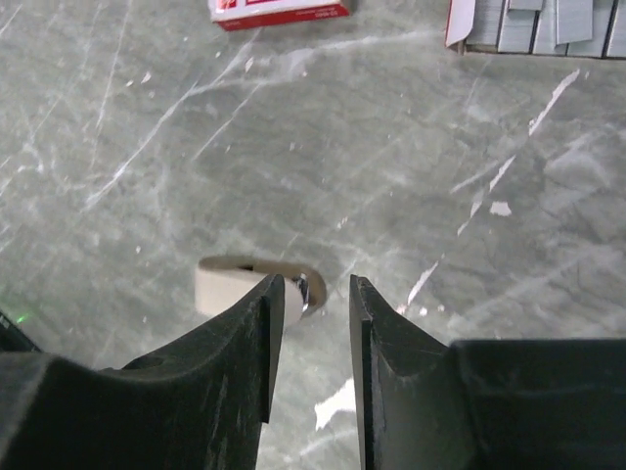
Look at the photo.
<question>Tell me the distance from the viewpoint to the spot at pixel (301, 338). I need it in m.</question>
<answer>0.232 m</answer>
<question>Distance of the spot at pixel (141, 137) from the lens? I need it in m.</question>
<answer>0.255 m</answer>
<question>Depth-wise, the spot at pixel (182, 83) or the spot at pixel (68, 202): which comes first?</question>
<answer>the spot at pixel (182, 83)</answer>
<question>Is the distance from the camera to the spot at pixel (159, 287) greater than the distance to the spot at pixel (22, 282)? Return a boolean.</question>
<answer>false</answer>
